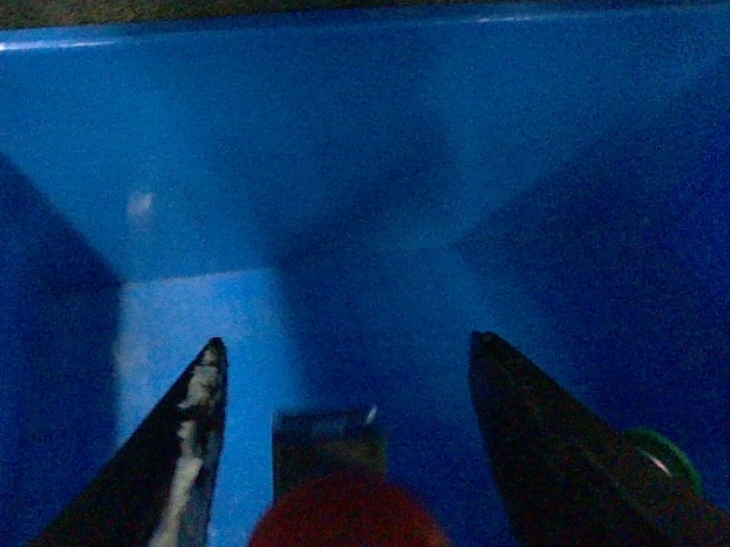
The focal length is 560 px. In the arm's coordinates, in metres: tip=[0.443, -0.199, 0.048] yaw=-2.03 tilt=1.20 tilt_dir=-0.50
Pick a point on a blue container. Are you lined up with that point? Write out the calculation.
Blue container: pixel (340, 191)
Going straight down, the gripper lands at: (293, 539)
Gap right in the picture ≈ 0.027 m
Gap up in the picture ≈ 0.175 m
Picture right, in the arm's axes = (cos(yaw), sin(yaw)) = (cos(-2.03), sin(-2.03)) = (-0.443, -0.896)
Picture up, in the arm's axes = (-sin(yaw), cos(yaw)) = (0.896, -0.443)
Move = gap right * picture right + gap up * picture up = 0.027 * (-0.443, -0.896) + 0.175 * (0.896, -0.443) = (0.145, -0.102) m
New position = tip + move = (0.443, -0.199) + (0.145, -0.102) = (0.588, -0.301) m
Distance to move = sqrt(0.145^2 + (-0.102)^2) = 0.177 m
Lined up (within 0.02 m)? 0.177 >= 0.02, so no
